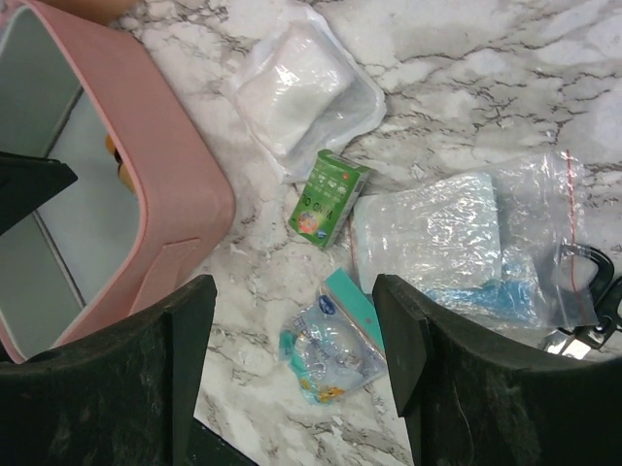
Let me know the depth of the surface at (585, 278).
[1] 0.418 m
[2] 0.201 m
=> [2]
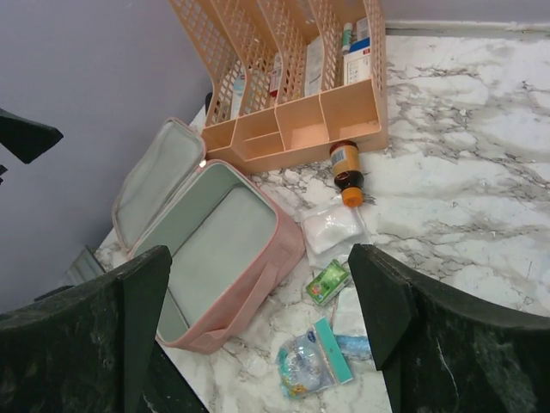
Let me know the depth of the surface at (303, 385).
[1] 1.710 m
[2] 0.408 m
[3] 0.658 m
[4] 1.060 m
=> [2]
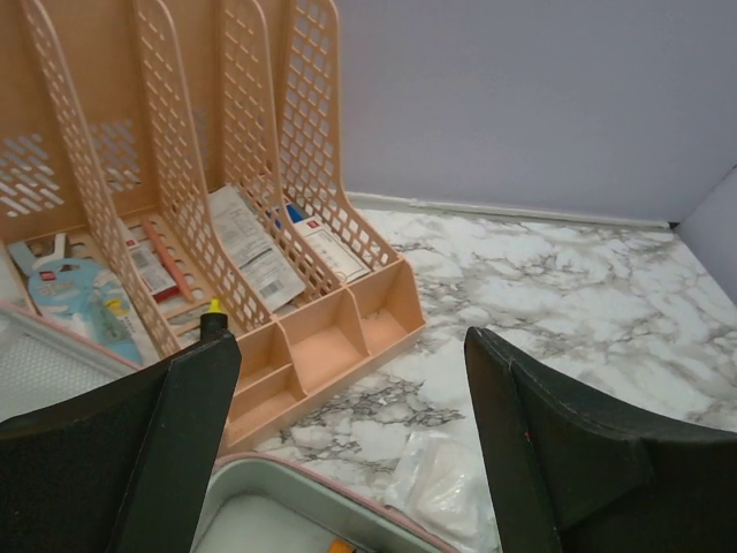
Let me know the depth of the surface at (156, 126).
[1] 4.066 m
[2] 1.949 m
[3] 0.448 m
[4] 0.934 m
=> [3]
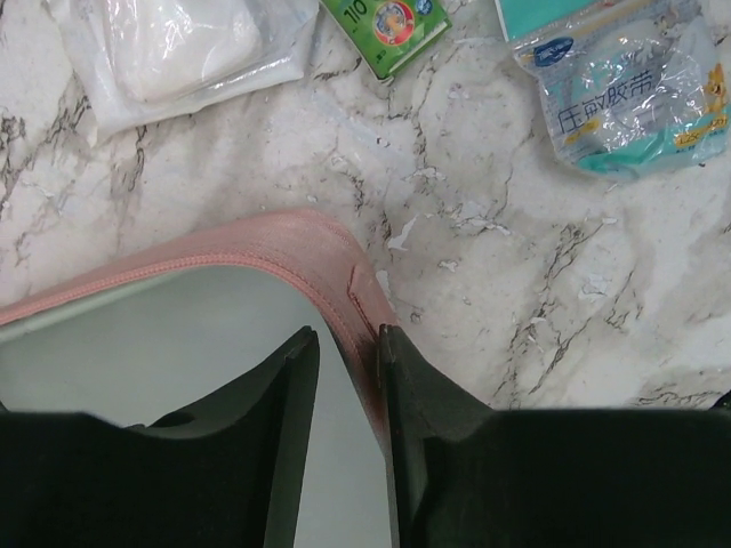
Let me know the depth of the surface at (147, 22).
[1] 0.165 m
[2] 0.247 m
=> [1]
